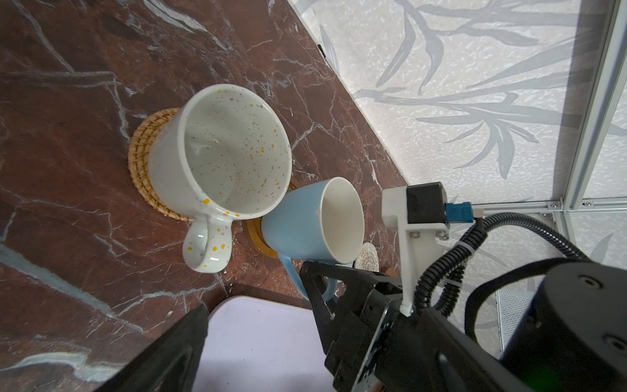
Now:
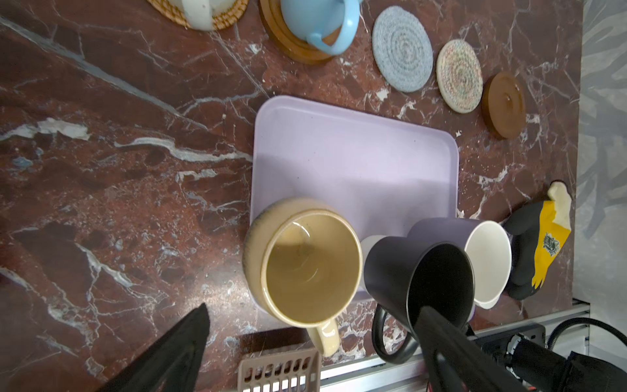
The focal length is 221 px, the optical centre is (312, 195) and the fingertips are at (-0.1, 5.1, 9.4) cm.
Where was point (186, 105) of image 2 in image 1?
[128, 303]
